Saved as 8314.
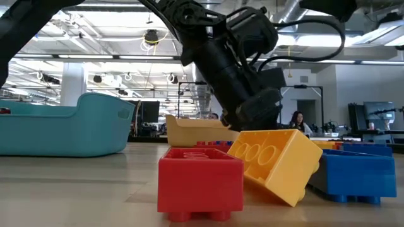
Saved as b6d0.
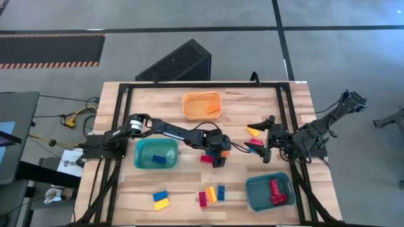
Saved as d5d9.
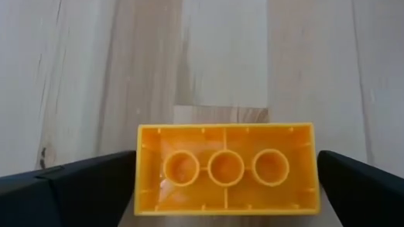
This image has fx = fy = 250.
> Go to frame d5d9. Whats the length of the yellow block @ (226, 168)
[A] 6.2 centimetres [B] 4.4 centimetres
A
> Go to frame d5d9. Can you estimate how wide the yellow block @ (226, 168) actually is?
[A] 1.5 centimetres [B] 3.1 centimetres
B
